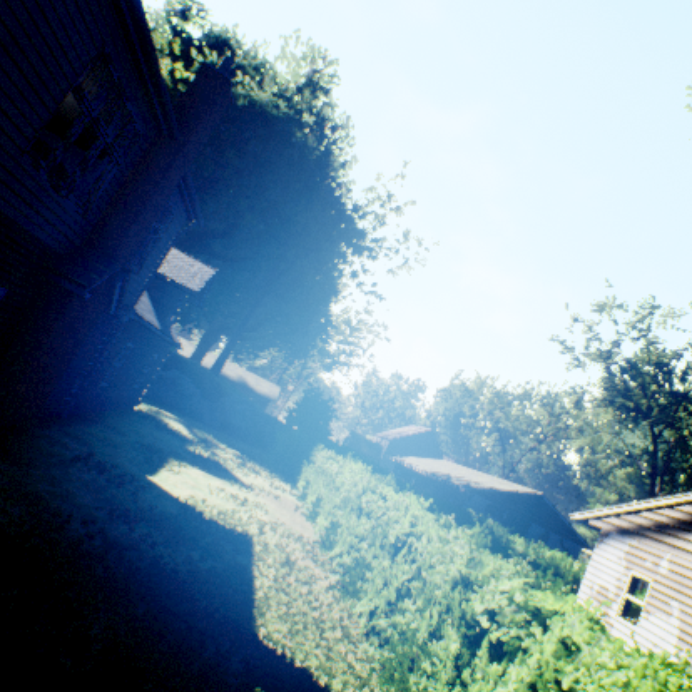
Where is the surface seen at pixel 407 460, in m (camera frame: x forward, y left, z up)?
(53.32, -6.37, -11.40)

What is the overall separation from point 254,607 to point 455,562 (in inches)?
127

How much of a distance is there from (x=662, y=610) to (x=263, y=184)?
37754mm

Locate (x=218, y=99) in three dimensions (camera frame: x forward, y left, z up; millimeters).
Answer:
(12053, 2709, 5403)

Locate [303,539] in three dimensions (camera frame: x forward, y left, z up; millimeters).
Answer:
(15251, 1085, -5356)

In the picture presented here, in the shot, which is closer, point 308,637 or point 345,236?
point 308,637

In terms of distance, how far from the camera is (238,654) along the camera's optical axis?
7.06 metres

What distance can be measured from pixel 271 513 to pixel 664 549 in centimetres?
1230

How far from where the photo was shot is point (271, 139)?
43.7 m

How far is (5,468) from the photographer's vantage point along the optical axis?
943cm

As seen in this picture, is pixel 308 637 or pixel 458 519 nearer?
pixel 308 637

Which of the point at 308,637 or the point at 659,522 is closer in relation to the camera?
the point at 308,637

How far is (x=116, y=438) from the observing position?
1626 centimetres

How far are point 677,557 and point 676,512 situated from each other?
4.77 feet

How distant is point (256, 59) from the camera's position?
50268mm

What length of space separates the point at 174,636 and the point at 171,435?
56.0 ft

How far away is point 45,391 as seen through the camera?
1200 centimetres

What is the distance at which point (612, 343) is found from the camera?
133 ft

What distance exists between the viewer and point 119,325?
16488 mm

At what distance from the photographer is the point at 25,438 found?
1182 centimetres

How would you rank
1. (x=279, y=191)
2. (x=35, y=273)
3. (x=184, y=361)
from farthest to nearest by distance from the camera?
(x=279, y=191) → (x=184, y=361) → (x=35, y=273)

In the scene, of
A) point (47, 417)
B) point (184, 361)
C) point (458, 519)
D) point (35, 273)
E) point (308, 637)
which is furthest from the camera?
point (184, 361)

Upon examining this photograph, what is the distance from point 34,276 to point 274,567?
23.2ft
